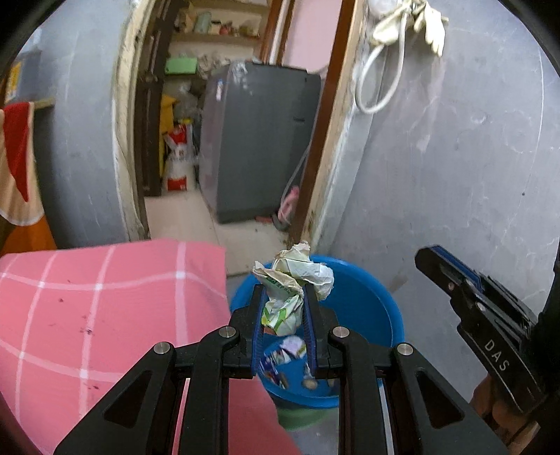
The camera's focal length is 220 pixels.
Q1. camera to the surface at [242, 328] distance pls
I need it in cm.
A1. 7.9 cm

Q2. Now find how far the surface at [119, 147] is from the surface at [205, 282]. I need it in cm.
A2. 50.9 cm

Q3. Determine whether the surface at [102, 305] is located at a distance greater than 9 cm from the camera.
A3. yes

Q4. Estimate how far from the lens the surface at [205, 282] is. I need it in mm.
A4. 214 mm

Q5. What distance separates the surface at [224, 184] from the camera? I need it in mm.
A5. 1020 mm

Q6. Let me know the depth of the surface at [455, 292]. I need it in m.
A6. 0.098 m

